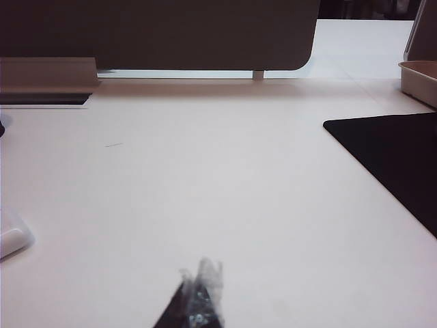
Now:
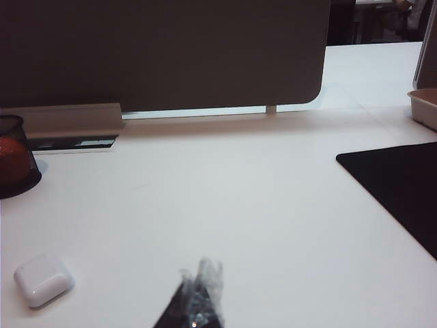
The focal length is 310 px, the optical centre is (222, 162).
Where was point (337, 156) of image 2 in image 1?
[325, 122]
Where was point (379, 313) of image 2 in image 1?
[365, 276]
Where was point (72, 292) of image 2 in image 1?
[32, 248]
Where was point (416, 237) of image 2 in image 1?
[404, 202]
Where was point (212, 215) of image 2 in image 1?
[191, 176]
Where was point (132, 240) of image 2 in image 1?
[103, 198]
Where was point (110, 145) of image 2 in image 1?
[82, 103]
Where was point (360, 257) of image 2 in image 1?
[346, 220]
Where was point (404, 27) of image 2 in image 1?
[393, 11]
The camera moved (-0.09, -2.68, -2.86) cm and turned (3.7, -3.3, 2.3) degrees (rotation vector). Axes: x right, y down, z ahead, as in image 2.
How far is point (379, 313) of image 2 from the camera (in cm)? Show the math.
Same point in image 1: (365, 276)
Lens distortion: small
With the camera's turn undone = (365, 276) rotated by (-3.7, 3.3, -2.3) degrees = (397, 297)
Parallax in x = 397 − 379 = 18 px
Pixels from centre = 397 − 222 = 175 px
Depth = (focal length × move right − pixels from centre × move ahead) / parallax = (310 × (-0.09) − 175 × (-2.86)) / 18 = (-27.9 − (-500.5)) / 18 = 472.6 / 18 = 26.3 cm
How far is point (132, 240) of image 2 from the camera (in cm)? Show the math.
Same point in image 1: (103, 198)
Lens distortion: small
With the camera's turn undone = (103, 198) rotated by (-3.7, 3.3, -2.3) degrees = (124, 222)
Parallax in y = 222 − 240 = -18 px
Pixels from centre = 222 − 162 = 60 px
Depth = (focal length × move down − pixels from centre × move ahead) / parallax = (310 × (-2.68) − 60 × (-2.86)) / (-18) = (-830.8 − (-171.6)) / (-18) = -659.2 / (-18) = 36.6 cm
